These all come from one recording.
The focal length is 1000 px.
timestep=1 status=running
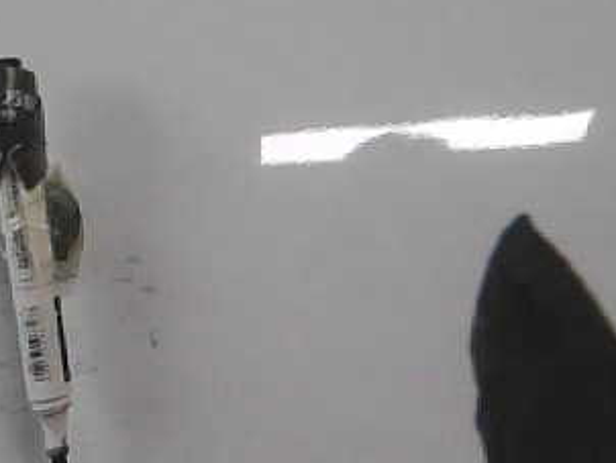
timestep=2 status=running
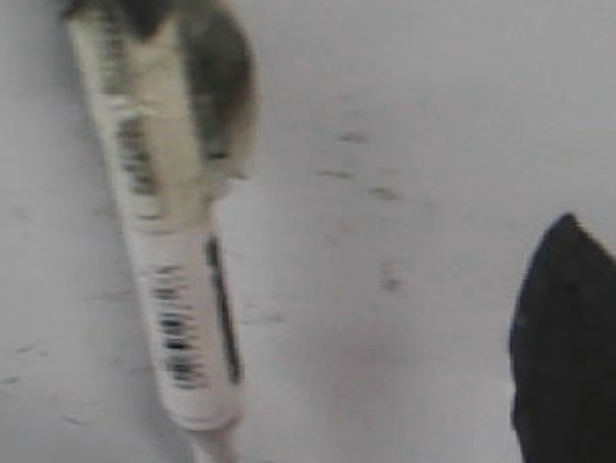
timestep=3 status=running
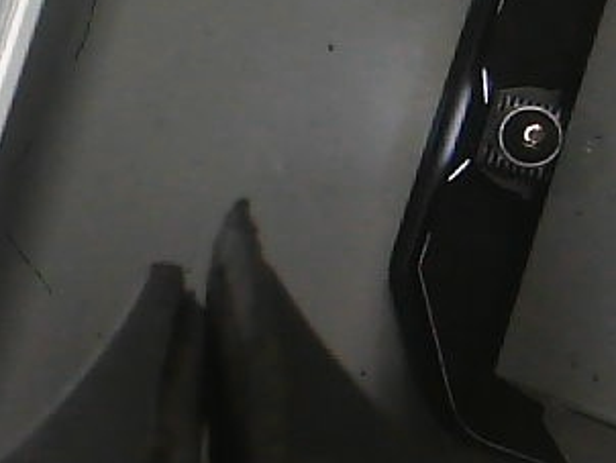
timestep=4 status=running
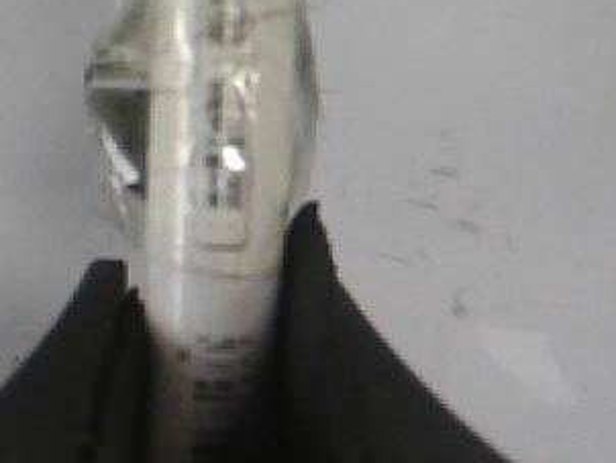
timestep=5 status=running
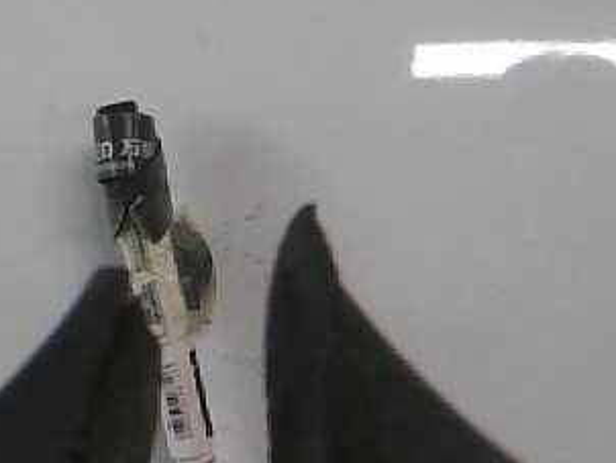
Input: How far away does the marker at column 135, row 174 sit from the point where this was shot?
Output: I'd say 30.0 centimeters.
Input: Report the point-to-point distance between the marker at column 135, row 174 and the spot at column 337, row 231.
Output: About 7.2 centimeters.
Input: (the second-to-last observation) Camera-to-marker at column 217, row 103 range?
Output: I'd say 9.8 centimeters.
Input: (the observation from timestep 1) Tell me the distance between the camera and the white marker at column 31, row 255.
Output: About 32.4 centimeters from the camera.
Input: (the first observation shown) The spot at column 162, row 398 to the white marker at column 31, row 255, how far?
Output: About 7.1 centimeters.
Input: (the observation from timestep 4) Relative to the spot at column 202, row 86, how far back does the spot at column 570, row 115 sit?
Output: 8.3 centimeters, approximately.
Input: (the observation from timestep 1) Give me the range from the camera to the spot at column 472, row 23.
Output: Looks like 36.4 centimeters.
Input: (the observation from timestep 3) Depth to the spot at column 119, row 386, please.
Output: About 9.3 centimeters.
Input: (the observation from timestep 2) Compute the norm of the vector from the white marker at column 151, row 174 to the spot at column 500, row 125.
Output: Roughly 6.4 centimeters in a straight line.
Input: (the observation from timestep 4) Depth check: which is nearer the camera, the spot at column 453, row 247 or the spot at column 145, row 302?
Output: It's the spot at column 145, row 302.
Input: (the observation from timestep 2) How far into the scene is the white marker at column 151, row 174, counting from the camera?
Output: Roughly 15.4 centimeters from the viewpoint.
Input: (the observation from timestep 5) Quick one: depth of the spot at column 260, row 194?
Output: Roughly 33.1 centimeters from the viewpoint.
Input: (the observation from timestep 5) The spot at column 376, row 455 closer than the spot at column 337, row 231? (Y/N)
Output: Y.
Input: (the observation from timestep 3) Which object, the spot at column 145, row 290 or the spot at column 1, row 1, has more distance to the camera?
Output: The spot at column 1, row 1 is deeper.
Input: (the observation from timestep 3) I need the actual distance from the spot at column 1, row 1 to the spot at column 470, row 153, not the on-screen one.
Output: Somewhere around 61.3 centimeters.
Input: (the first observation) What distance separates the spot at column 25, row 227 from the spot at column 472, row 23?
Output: Looks like 17.4 centimeters.
